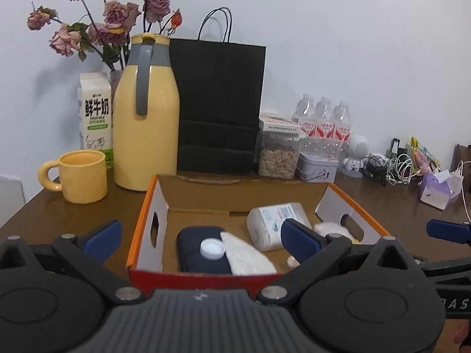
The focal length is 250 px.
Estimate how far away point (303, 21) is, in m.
0.611
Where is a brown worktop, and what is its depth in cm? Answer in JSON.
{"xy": [36, 220], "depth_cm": 34.8}
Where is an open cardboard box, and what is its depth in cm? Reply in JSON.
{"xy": [150, 207], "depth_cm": 31.8}
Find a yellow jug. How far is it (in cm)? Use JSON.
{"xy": [146, 123], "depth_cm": 45.3}
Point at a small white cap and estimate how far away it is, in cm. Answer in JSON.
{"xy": [212, 249], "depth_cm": 27.7}
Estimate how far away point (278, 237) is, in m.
0.320
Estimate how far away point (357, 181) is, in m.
0.653
